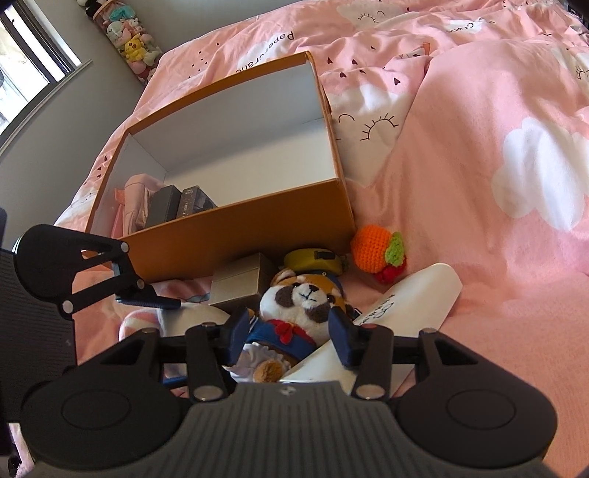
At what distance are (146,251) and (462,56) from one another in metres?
0.451

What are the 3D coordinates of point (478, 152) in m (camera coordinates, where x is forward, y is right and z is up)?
(0.216, 0.188, 0.095)

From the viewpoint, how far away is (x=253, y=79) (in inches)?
11.85

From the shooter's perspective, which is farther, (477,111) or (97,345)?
(97,345)

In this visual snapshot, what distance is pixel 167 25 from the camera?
1357mm

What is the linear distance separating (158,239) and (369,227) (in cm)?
18.8

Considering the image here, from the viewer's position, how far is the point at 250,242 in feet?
0.792

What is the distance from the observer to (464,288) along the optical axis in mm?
200

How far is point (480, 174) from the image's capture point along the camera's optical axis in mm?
214

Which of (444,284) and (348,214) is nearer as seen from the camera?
(444,284)

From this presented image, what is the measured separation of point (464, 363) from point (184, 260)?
0.853 feet

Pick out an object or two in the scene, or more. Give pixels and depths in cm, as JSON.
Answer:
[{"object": "pink blanket", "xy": [460, 220], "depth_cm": 22.3}, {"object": "panda plush", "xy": [302, 305], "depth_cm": 19.4}, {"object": "orange box", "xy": [236, 235], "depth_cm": 23.0}]

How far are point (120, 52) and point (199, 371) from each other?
7.472 feet

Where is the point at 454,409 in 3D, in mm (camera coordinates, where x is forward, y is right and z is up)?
(45, 37, -36)

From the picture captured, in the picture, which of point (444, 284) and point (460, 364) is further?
point (444, 284)

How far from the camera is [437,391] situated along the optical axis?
0.172 feet

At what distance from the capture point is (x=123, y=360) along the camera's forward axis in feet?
0.224

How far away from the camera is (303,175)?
1.082ft
